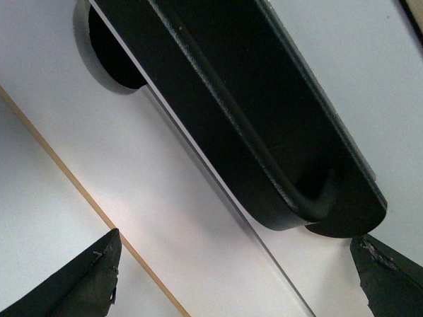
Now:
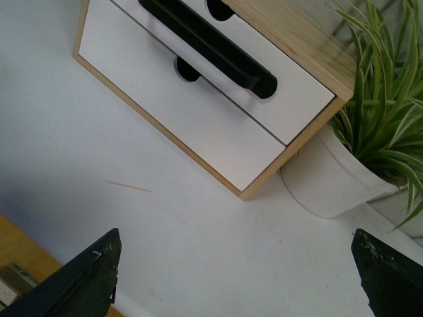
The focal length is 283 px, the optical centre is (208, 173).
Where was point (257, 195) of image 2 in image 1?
hidden
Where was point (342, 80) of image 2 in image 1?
out of view
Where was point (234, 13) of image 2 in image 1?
out of view
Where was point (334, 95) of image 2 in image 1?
out of view
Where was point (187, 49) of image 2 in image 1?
out of view
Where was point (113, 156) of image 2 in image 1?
out of view
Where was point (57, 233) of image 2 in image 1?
out of view
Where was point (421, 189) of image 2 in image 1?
out of view
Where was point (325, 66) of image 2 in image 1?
out of view
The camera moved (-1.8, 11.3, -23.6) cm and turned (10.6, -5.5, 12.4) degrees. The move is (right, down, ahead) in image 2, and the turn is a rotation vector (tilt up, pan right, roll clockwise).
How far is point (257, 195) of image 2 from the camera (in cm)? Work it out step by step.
Same point in image 1: hidden, so can't triangulate
Depth by eye: about 45.3 cm
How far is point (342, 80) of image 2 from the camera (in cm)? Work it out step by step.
Same point in image 1: out of view, so can't triangulate
Depth by eye: about 29.9 cm
